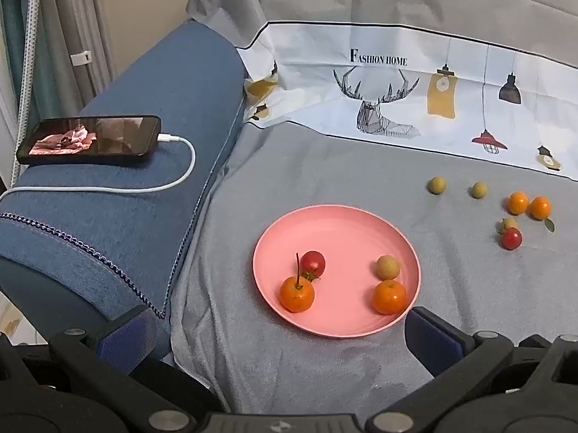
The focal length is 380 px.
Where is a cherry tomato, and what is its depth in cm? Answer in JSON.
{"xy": [511, 238], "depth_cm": 48.2}
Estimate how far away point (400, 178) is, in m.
0.609
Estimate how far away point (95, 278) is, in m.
0.288
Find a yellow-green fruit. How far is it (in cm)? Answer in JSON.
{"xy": [386, 264], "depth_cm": 44.9}
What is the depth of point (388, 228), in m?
0.491
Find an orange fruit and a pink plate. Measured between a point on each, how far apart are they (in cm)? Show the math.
Orange fruit: at (517, 201), depth ≈ 53.5 cm
Pink plate: at (351, 236), depth ≈ 49.9 cm
Gap in the image plane ≈ 29.2 cm
Depth gap = 53.5 - 49.9 = 3.6 cm
Straight-line distance = √(gap in the image plane² + depth gap²) = √(29.2² + 3.6²) = 29.4 cm
